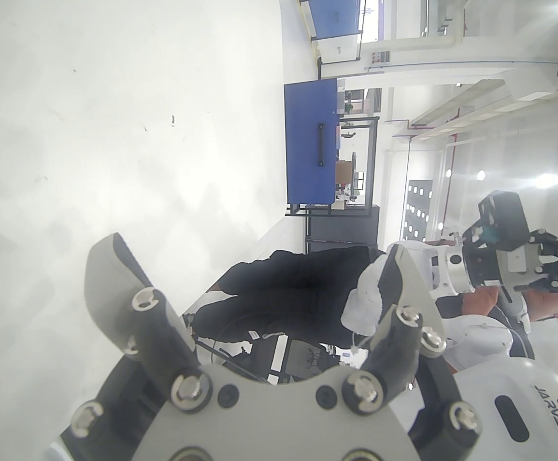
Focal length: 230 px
depth of point (186, 185) - 266 millimetres
point (510, 393) distance from lens - 310 millimetres
point (239, 349)-point (90, 392) closer to camera - point (90, 392)
deeper of point (411, 160) and point (210, 204) - point (411, 160)
range to point (415, 186) - 7439 millimetres
